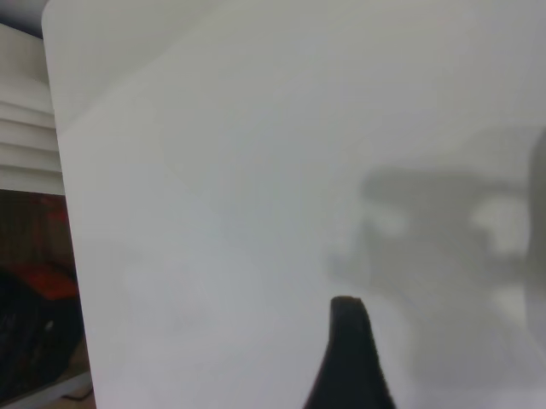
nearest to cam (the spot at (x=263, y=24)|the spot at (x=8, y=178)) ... The spot at (x=263, y=24)
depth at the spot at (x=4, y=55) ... 0.63 m
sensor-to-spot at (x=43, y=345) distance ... 1.40 m
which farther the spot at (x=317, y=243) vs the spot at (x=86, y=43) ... The spot at (x=86, y=43)
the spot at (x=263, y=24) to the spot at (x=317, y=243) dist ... 0.23 m
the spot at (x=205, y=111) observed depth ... 0.55 m
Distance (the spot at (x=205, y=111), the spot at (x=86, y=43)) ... 0.17 m
